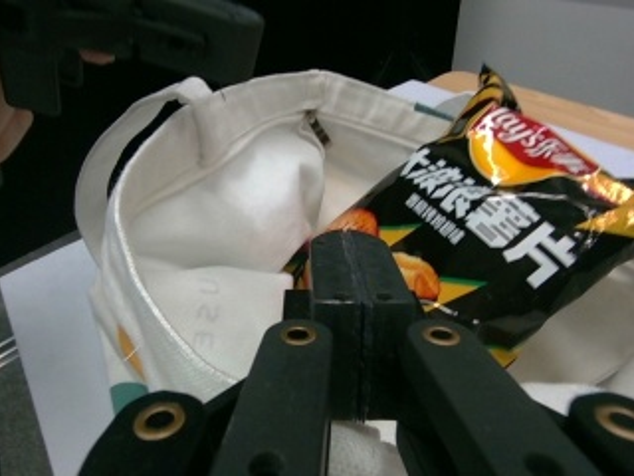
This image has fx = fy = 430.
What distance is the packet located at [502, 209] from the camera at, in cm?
19 cm
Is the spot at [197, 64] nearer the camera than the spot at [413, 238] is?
yep
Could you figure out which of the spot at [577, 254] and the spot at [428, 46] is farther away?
the spot at [428, 46]
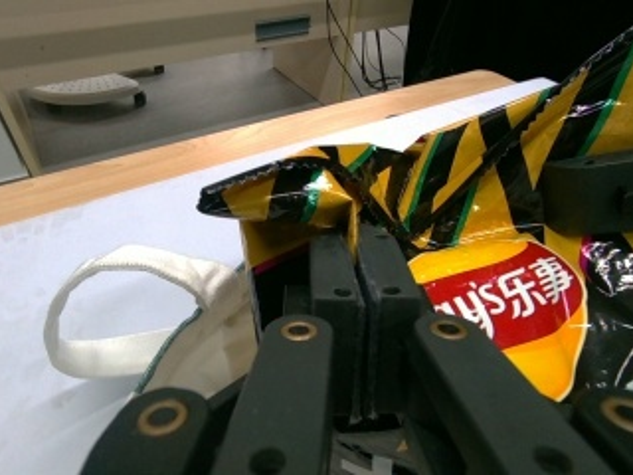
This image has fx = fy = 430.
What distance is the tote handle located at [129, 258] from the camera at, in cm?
18 cm
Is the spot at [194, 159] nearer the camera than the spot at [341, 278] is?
nope
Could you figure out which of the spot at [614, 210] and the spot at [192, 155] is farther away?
the spot at [192, 155]
